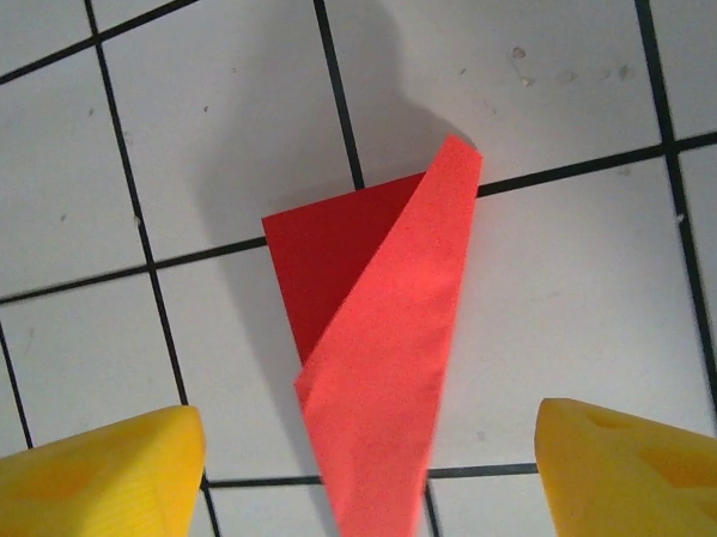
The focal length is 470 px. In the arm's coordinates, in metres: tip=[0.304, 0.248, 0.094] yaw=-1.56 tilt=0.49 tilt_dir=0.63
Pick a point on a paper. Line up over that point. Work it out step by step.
Paper: at (334, 250)
Where the gripper would land: (428, 340)
Error right in the image ≈ -0.036 m
Error up in the image ≈ 0.031 m
Image right, in the arm's axes = (cos(yaw), sin(yaw)) = (cos(-1.56), sin(-1.56)) = (0.011, -1.000)
Image up, in the arm's axes = (-sin(yaw), cos(yaw)) = (1.000, 0.011)
Move = error right × image right + error up × image up = -0.036 × (0.011, -1.000) + 0.031 × (1.000, 0.011) = (0.031, 0.036) m
New position = tip + move = (0.304, 0.248) + (0.031, 0.036) = (0.335, 0.284) m
Length of the move = √(0.031² + 0.036²) = 0.048 m
Lined up before moving (within 0.02 m)? 0.048 ≥ 0.02, so no
